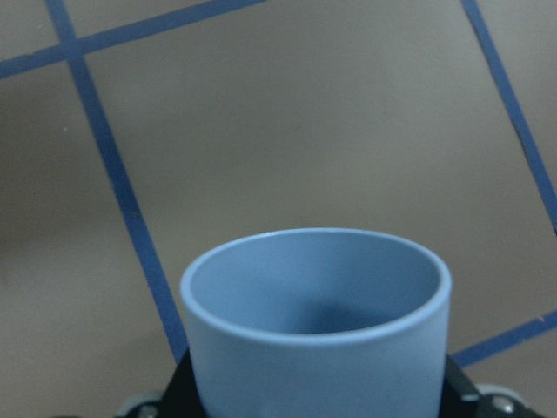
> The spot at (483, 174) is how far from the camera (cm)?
24.4 cm.
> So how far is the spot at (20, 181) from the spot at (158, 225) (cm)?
7.9 cm.
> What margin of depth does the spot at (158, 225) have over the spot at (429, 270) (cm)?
3.9 cm.
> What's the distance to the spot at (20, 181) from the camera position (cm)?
22.2 cm.
